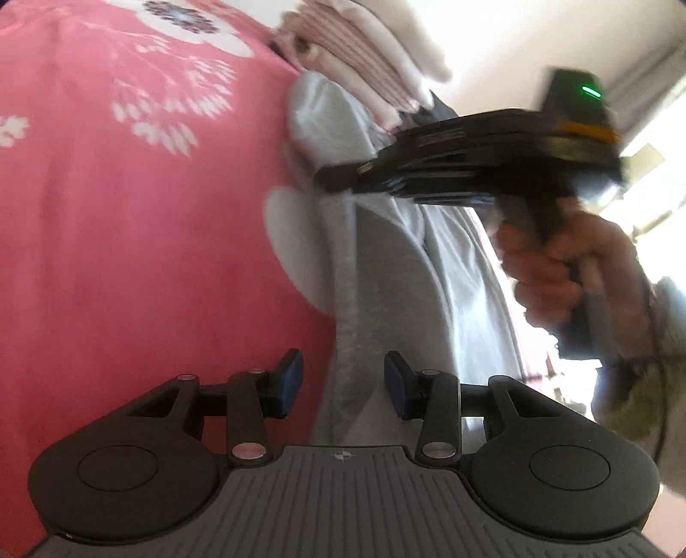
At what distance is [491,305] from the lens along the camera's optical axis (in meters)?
0.436

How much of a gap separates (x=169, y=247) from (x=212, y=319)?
0.139 ft

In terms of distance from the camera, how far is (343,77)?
1.557 ft

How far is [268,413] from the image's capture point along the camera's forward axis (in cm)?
9.5

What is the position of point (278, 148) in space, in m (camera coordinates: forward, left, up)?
(0.260, 0.059, 0.116)

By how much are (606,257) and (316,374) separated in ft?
0.561

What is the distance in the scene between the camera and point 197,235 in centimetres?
15.5

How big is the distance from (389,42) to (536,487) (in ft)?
1.879

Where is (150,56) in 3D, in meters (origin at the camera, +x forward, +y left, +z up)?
(0.196, 0.177, 0.203)

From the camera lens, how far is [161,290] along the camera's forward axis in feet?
0.413

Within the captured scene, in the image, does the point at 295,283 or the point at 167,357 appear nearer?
the point at 167,357

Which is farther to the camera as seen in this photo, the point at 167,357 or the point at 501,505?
the point at 167,357

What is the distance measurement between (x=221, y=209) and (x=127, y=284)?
0.079 m

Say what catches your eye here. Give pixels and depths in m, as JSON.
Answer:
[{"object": "pink flowered bedspread", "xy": [128, 222], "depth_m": 0.127}]

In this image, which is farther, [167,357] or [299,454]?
[167,357]

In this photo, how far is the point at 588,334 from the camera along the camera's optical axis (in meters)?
0.140

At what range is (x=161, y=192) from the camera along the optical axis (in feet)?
0.490

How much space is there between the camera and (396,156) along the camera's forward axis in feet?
0.512
